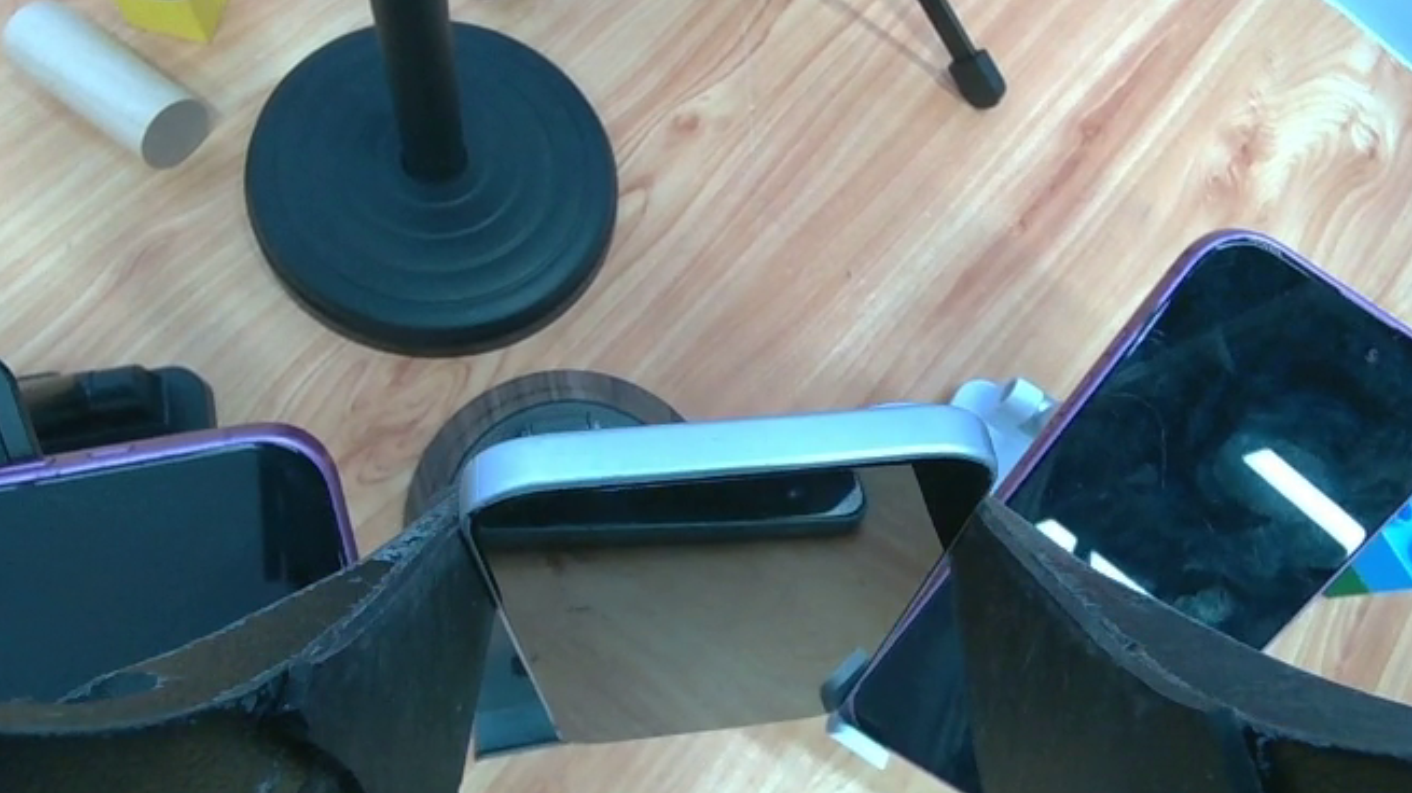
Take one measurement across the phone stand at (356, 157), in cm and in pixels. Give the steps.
Physical span ≈ 10.3 cm
Edges: (253, 227), (525, 45)
Span in the image = √((525 − 253)² + (227 − 45)²) = 327 px
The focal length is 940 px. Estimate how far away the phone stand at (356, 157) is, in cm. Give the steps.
Distance from the camera = focal length × physical span ÷ span in the image = 940 × 10.3 ÷ 327 = 29.6 cm
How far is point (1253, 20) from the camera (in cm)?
39.9
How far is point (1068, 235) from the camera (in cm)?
34.7
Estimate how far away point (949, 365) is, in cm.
32.1
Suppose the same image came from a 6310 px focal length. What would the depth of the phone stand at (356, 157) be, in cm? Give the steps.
Distance from the camera = focal length × physical span ÷ span in the image = 6310 × 10.3 ÷ 327 = 198.8 cm
